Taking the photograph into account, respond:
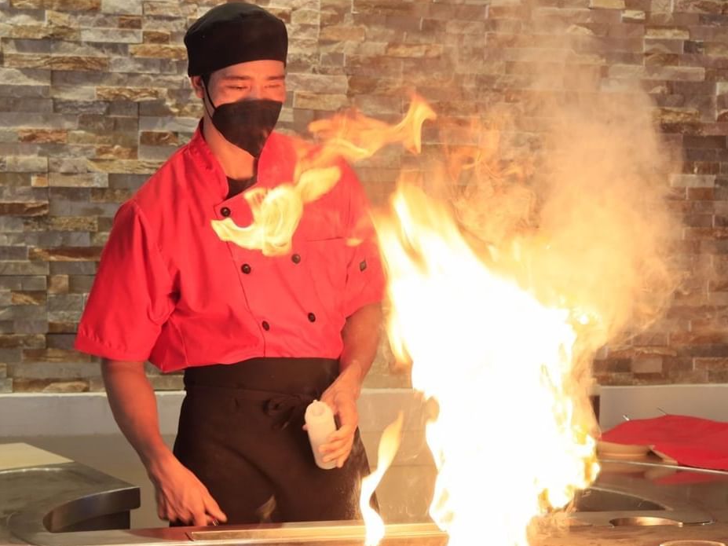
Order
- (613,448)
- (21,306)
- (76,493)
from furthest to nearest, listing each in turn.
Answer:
(21,306), (613,448), (76,493)

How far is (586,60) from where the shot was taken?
4.50 meters

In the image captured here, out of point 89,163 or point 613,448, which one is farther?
point 89,163

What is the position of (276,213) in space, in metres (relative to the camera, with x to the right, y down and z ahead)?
(-0.18, -0.12, 2.87)

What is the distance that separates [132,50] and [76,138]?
0.32m

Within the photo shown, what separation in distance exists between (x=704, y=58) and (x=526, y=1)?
67 centimetres

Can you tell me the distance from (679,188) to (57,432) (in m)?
2.19

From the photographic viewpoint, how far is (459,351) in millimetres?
2625

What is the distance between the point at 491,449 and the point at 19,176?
85.9 inches

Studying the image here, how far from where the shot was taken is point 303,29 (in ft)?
14.1

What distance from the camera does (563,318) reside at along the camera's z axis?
113 inches

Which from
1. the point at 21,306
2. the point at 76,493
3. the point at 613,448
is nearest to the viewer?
the point at 76,493

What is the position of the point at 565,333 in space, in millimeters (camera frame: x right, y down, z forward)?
(413, 124, 2776)

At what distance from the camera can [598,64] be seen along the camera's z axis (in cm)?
451

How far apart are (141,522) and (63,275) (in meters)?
0.81

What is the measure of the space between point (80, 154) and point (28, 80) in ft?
0.86

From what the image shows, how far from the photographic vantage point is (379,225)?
3.13 meters

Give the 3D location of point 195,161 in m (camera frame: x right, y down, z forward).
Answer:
(-0.35, -0.23, 2.86)

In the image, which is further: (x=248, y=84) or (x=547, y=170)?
(x=547, y=170)

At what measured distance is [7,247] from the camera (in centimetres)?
412

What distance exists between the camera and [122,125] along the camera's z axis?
4.20m

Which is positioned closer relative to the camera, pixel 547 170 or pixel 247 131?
pixel 247 131

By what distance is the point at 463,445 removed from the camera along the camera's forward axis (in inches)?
95.9
